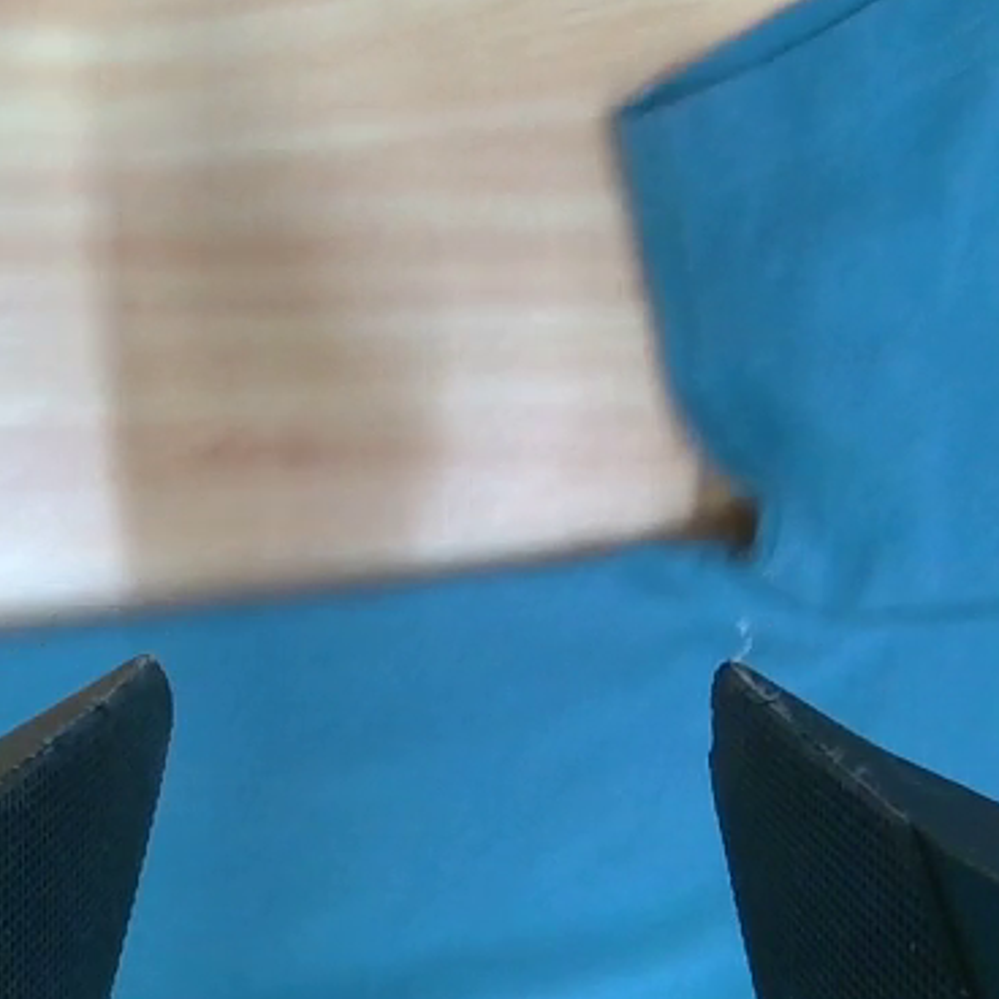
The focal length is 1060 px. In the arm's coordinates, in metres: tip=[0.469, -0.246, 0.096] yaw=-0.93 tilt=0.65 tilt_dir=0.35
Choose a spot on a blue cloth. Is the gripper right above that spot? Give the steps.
Blue cloth: pixel (959, 221)
Spot straight below the gripper: (362, 557)
Offset right in the picture ≈ 0.130 m
Offset up in the picture ≈ 0.070 m
Picture right, in the arm's axes = (cos(yaw), sin(yaw)) = (cos(-0.93), sin(-0.93)) = (0.598, -0.802)
Picture up, in the arm's axes = (-sin(yaw), cos(yaw)) = (0.802, 0.598)
Move = offset right × picture right + offset up × picture up = 0.130 × (0.598, -0.802) + 0.070 × (0.802, 0.598) = (0.134, -0.062) m
Goal = tip + move = (0.469, -0.246) + (0.134, -0.062) = (0.603, -0.308) m
Distance to move = √(0.134² + (-0.062)²) = 0.148 m
Lined up (within 0.02 m)? 0.148 ≥ 0.02, so no
